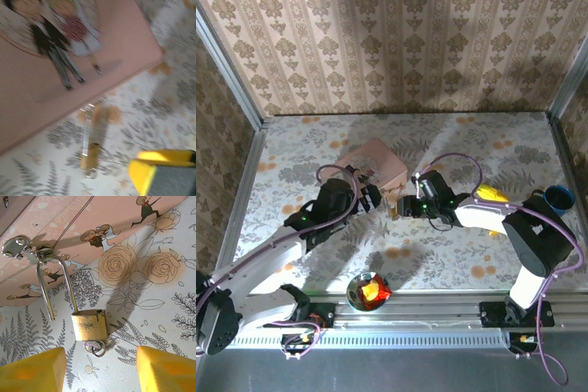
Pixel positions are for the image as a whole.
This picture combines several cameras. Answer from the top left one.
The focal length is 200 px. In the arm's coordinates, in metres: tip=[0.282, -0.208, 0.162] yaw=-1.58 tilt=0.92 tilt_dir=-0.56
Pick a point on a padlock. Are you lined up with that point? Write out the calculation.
Padlock: at (91, 158)
Going straight down, the gripper lands at: (15, 176)
Gap right in the picture ≈ 0.095 m
Gap up in the picture ≈ 0.022 m
Picture right, in the arm's axes = (cos(yaw), sin(yaw)) = (cos(-1.58), sin(-1.58)) = (-0.009, -1.000)
Picture up, in the arm's axes = (-sin(yaw), cos(yaw)) = (1.000, -0.009)
Move = gap right · picture right + gap up · picture up = 0.095 · (-0.009, -1.000) + 0.022 · (1.000, -0.009) = (0.021, -0.095) m
New position = tip + move = (0.282, -0.208) + (0.021, -0.095) = (0.303, -0.303) m
Distance to move = √(0.021² + (-0.095)²) = 0.097 m
Lined up (within 0.02 m)? 0.097 ≥ 0.02, so no
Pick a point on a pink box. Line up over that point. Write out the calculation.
Pink box: at (2, 72)
Going straight down, the gripper lands at: (15, 176)
Gap right in the picture ≈ -0.037 m
Gap up in the picture ≈ 0.074 m
Picture right, in the arm's axes = (cos(yaw), sin(yaw)) = (cos(-1.58), sin(-1.58)) = (-0.009, -1.000)
Picture up, in the arm's axes = (-sin(yaw), cos(yaw)) = (1.000, -0.009)
Move = gap right · picture right + gap up · picture up = -0.037 · (-0.009, -1.000) + 0.074 · (1.000, -0.009) = (0.074, 0.036) m
New position = tip + move = (0.282, -0.208) + (0.074, 0.036) = (0.356, -0.172) m
Distance to move = √(0.074² + 0.036²) = 0.082 m
Lined up before moving (within 0.02 m)? 0.082 ≥ 0.02, so no
